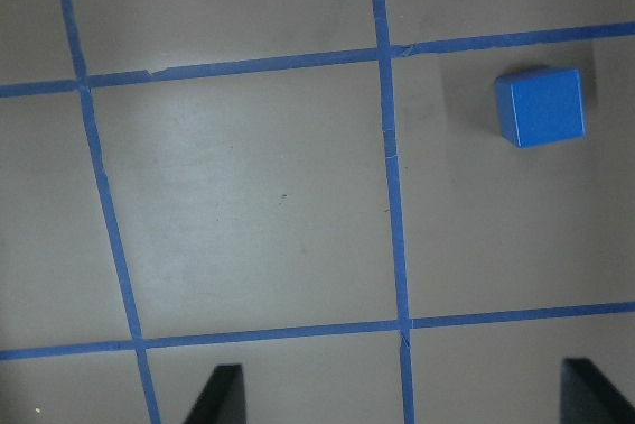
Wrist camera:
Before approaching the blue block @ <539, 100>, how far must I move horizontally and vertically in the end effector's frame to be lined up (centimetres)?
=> 11.5 cm right, 9.4 cm up
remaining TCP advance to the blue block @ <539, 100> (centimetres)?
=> 22.4 cm
